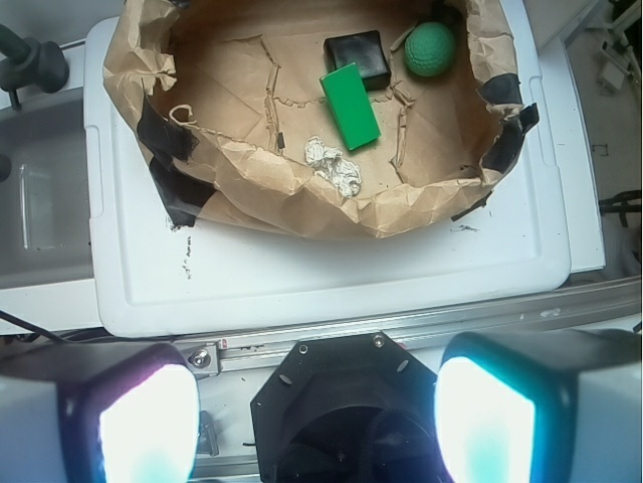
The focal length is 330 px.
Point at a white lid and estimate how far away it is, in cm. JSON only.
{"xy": [331, 271], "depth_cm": 27.7}
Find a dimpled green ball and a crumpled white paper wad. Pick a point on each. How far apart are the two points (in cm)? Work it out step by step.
Dimpled green ball: pixel (429, 50), depth ≈ 25.3 cm
Crumpled white paper wad: pixel (335, 166), depth ≈ 26.4 cm
Gap in the image plane ≈ 11.7 cm
Depth gap = 26.4 - 25.3 = 1.1 cm
Distance = √(gap in the image plane² + depth gap²) = √(11.7² + 1.1²) = 11.8 cm
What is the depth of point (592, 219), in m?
0.28
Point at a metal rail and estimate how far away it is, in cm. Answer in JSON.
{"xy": [423, 323], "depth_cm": 27.5}
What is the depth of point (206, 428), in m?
0.27
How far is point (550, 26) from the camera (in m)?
0.25
